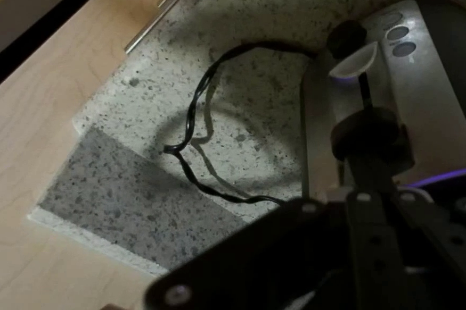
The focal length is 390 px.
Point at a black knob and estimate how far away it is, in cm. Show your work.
Pixel: (345, 40)
Edge pixels: (328, 50), (362, 27)
Size in pixels = sqrt((362 - 328)^2 + (50 - 27)^2) = 41 px
Real size: about 2.7 cm
Depth = focal length * real size / size in pixels = 390 * 2.7 / 41 = 25.7 cm
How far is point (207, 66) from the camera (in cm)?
33.8
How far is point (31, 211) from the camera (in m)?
0.316
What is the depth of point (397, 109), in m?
0.208
